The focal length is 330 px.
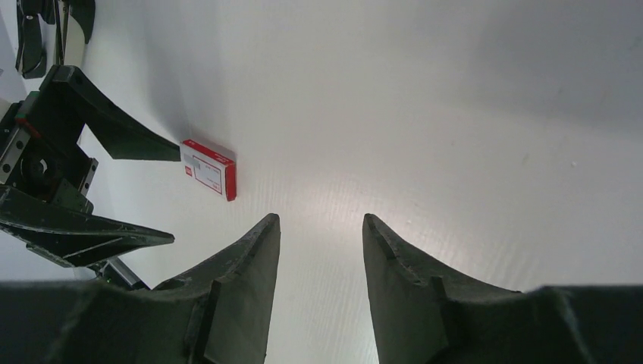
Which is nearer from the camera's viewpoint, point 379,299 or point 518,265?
point 379,299

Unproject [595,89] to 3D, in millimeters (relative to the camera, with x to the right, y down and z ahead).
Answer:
(113, -39, 135)

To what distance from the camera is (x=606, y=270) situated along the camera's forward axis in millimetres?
154

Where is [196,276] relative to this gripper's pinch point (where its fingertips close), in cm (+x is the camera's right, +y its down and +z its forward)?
(-2.9, 0.6, -7.0)

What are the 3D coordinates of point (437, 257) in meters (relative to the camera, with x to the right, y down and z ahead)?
(0.071, 0.047, 0.205)

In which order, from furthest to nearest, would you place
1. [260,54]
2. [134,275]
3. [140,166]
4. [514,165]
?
[134,275] → [140,166] → [260,54] → [514,165]

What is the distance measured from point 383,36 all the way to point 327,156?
0.282 feet

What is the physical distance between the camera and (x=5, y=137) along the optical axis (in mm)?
220

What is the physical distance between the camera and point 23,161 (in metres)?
0.236

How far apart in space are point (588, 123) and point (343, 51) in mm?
129

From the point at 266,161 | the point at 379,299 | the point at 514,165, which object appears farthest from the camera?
the point at 266,161

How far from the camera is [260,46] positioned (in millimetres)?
233

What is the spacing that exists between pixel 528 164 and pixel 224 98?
0.226m

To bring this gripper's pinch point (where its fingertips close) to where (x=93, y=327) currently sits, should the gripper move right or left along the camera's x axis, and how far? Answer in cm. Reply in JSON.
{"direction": "left", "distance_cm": 2.2}

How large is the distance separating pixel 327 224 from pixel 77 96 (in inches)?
8.94

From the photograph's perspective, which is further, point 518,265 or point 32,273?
point 32,273

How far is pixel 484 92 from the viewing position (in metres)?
0.159

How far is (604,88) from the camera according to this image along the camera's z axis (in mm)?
133

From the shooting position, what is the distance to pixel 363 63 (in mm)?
191

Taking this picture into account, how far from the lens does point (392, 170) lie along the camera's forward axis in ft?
0.668

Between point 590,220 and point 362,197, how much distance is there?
0.123 meters

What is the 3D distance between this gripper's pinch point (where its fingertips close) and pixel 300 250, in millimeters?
141

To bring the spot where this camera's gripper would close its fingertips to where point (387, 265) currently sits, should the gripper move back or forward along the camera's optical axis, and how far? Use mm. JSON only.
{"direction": "back", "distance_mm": 57}

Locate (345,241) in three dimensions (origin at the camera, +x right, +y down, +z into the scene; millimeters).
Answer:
(16, 45, 248)

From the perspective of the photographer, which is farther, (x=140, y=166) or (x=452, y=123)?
(x=140, y=166)

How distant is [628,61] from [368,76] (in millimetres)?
115

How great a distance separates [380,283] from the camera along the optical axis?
0.104 metres
